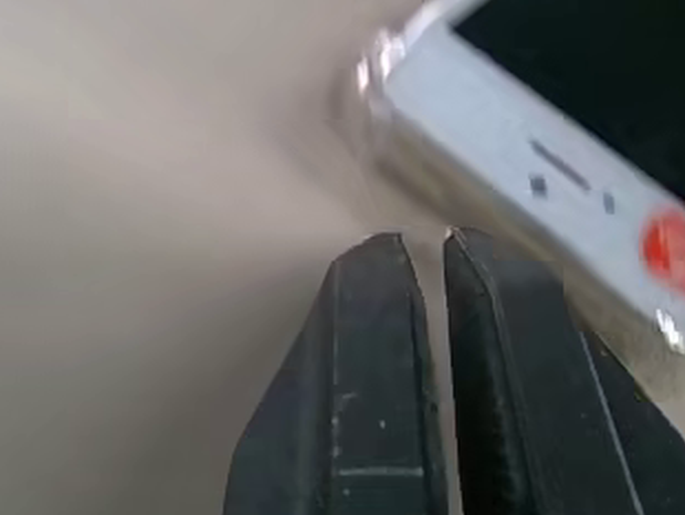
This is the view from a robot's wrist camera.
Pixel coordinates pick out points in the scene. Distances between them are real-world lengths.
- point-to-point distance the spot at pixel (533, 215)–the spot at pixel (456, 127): 1.5 centimeters.
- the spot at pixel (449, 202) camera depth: 11.2 centimeters.
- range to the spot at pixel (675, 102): 11.7 centimeters.
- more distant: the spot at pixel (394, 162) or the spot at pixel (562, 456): The spot at pixel (394, 162).
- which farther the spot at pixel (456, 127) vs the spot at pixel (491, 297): The spot at pixel (456, 127).
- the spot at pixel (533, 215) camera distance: 10.7 centimeters.
